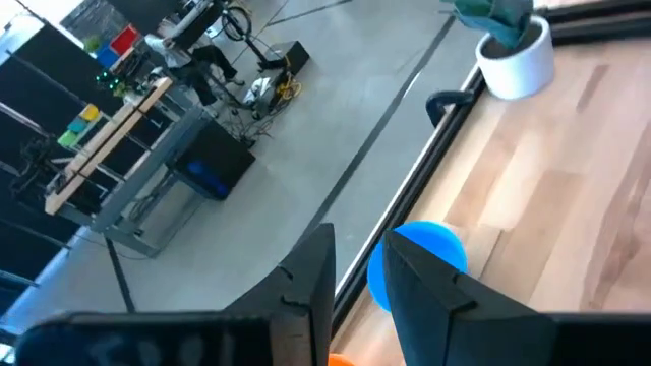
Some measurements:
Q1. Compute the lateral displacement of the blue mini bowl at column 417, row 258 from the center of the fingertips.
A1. Probably 0.012 meters right.

